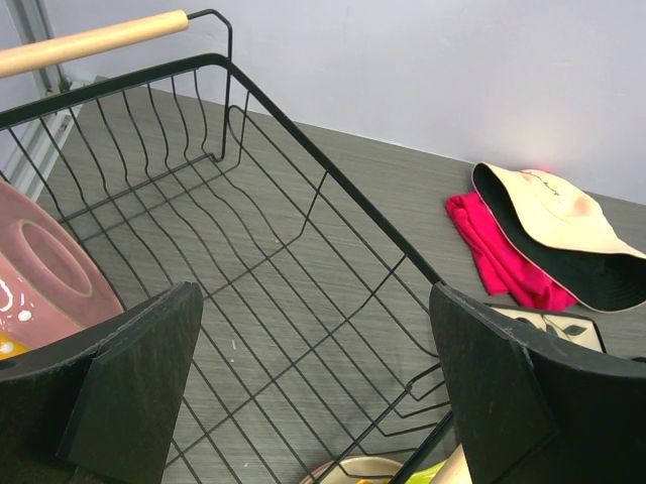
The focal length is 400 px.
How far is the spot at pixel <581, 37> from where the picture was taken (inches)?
Around 20.0 in.
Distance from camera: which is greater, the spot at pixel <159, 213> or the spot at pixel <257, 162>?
I'd go with the spot at pixel <257, 162>.
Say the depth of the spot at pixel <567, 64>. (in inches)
About 21.2 in from the camera.
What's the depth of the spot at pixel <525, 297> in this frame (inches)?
Estimated at 22.5 in.
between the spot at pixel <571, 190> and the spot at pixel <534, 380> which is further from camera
The spot at pixel <571, 190> is further away.
